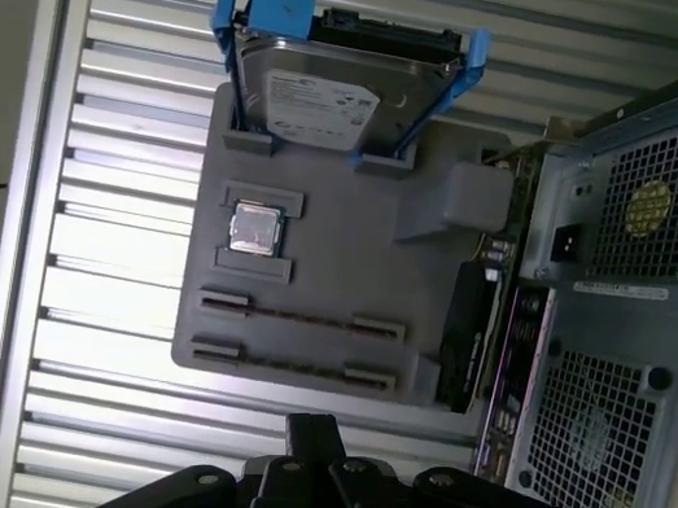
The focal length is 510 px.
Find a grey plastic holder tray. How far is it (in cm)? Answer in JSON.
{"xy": [341, 314], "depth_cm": 36.8}
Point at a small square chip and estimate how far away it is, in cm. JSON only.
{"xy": [254, 223], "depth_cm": 35.3}
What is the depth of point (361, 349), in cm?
36.9
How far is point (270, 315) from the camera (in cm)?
36.4
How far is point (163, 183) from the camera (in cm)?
37.0
